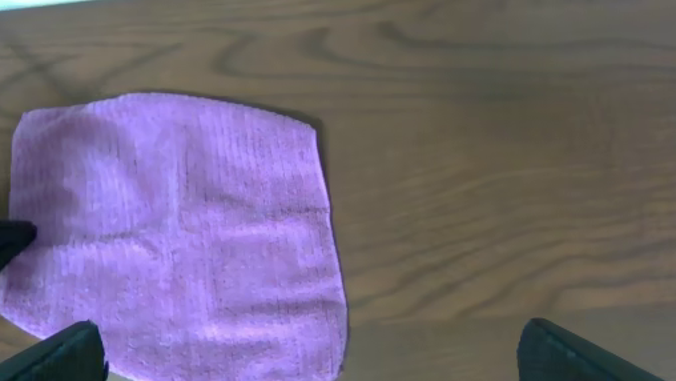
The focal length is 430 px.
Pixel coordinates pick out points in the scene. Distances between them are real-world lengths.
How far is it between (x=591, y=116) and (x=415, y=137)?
0.532 feet

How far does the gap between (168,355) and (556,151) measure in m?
0.390

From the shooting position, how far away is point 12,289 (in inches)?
14.46

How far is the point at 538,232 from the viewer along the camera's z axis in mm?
389

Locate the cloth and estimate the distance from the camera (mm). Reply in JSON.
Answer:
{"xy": [182, 239], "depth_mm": 379}

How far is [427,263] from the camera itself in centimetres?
38.2

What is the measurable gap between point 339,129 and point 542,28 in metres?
0.222

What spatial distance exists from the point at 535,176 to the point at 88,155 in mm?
417

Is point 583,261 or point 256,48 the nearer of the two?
point 583,261

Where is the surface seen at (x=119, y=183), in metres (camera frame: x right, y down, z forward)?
(-0.207, -0.007, 0.392)

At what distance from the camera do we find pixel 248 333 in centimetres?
36.5

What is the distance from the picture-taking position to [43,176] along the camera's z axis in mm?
394

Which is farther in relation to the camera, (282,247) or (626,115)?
(626,115)

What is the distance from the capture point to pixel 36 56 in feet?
1.404

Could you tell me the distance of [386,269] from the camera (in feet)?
1.248

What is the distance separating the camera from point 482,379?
361 mm

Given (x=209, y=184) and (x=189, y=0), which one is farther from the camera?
(x=189, y=0)

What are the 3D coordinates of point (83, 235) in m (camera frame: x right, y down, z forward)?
(-0.236, 0.041, 0.381)
